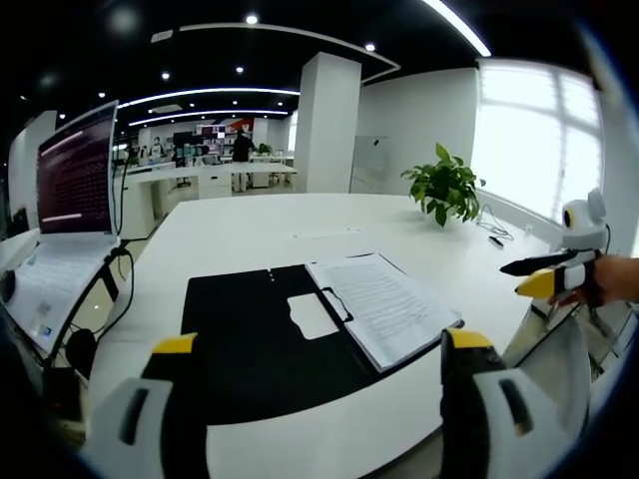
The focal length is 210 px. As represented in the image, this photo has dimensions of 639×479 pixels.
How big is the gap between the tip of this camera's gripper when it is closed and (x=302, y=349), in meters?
0.194

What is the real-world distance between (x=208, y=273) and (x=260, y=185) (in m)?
4.923

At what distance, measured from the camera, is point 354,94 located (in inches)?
102.38

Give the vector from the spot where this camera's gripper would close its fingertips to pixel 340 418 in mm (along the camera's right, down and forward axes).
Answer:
(19, 152, 63)

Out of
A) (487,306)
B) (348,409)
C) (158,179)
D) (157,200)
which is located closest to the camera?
(348,409)

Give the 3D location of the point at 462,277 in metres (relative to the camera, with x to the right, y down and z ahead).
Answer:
(0.392, 0.108, 0.483)

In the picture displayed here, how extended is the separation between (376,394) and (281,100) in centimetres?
727.1

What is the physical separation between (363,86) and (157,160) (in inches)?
203.26

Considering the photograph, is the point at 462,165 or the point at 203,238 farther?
the point at 462,165

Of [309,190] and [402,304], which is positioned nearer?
[402,304]

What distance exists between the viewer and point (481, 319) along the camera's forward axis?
328 millimetres

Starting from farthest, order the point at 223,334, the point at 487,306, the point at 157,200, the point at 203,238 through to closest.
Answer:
the point at 157,200
the point at 203,238
the point at 487,306
the point at 223,334

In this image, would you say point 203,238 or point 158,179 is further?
point 158,179

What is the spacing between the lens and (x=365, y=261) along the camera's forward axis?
1.682ft

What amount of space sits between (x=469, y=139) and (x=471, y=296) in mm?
2534

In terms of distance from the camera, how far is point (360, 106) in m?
3.715

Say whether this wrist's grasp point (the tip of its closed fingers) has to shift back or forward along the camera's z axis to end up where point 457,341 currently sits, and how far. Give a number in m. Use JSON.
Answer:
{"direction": "back", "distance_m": 0.043}

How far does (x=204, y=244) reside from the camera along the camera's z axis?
1.758 ft

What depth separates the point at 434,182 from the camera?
82.6 cm

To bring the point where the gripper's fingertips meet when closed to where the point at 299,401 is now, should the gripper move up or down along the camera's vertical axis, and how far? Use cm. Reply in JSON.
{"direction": "down", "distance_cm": 13.9}

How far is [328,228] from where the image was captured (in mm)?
734

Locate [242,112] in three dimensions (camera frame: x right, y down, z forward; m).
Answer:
(-2.730, -4.340, 5.871)

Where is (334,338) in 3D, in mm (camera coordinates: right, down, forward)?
(20, 155, 300)

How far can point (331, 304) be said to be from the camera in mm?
367

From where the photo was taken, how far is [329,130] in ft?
8.928

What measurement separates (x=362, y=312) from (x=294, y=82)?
553.7cm

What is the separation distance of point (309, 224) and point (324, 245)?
175 mm
